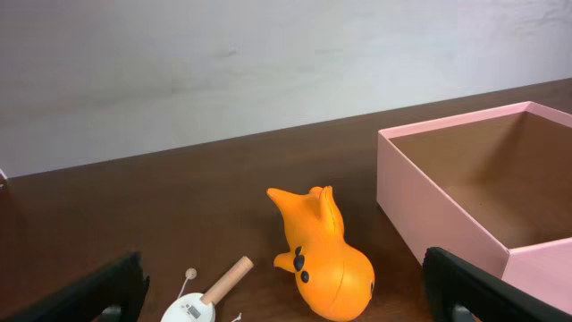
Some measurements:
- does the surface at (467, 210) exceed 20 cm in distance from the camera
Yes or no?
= yes
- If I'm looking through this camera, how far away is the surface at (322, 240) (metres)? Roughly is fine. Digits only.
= 0.25
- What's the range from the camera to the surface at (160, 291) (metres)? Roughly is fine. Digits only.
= 0.30
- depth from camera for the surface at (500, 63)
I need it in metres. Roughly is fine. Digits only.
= 0.62
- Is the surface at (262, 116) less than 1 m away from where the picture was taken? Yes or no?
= yes
